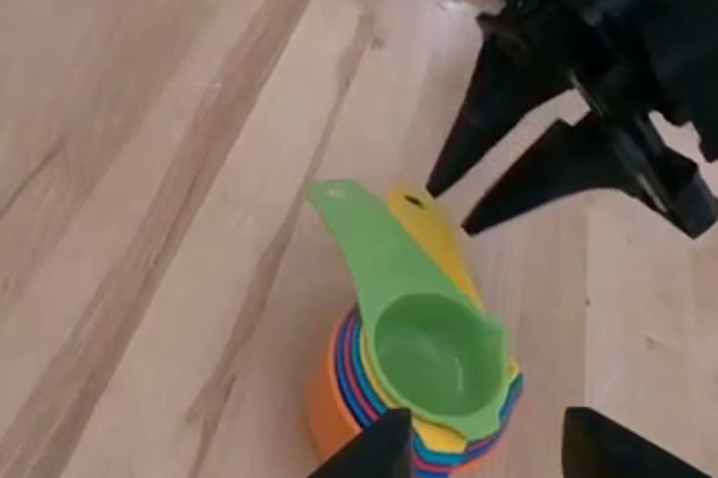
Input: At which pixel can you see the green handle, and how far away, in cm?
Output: x=348, y=226, 27.5 cm
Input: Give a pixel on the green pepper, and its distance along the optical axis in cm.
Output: can't see any green pepper
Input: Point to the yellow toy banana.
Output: no yellow toy banana in this image
